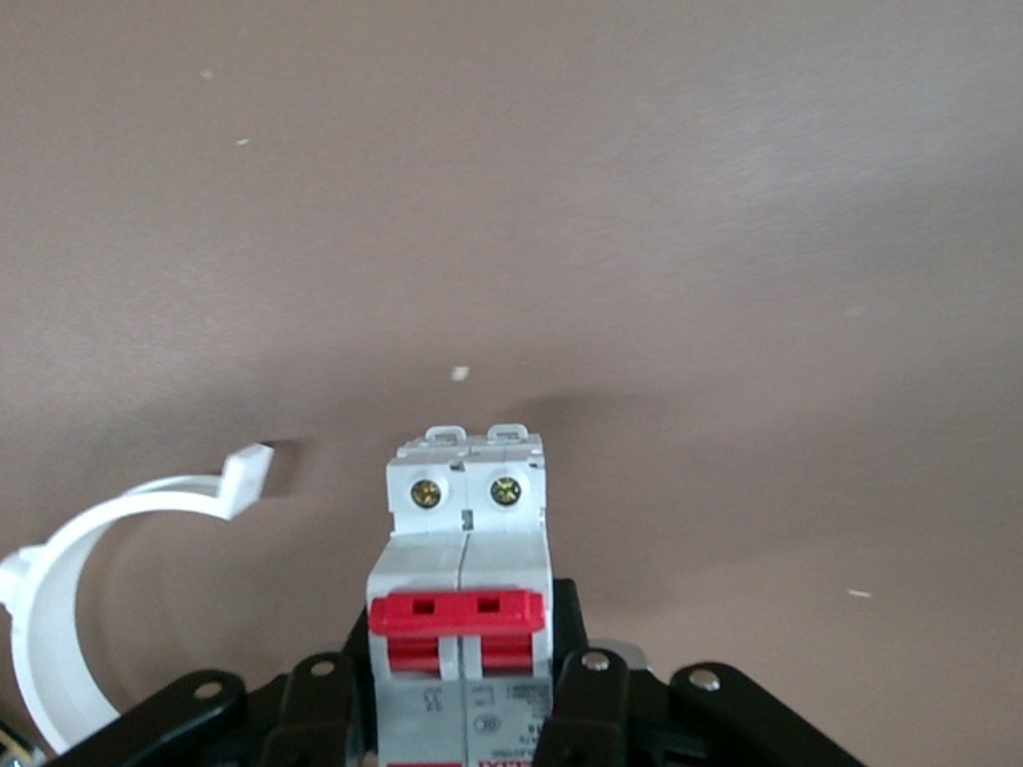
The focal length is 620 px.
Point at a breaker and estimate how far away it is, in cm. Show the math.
Pixel: (459, 590)
Endpoints: (368, 596), (552, 596)
Size in the image = 552 - 368 = 184 px
True size ≈ 3.7 cm
Depth = focal length * true size / size in the image = 620 * 3.7 / 184 = 12.5 cm
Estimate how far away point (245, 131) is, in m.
0.196
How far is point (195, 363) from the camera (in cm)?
20.9
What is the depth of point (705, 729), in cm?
9.9
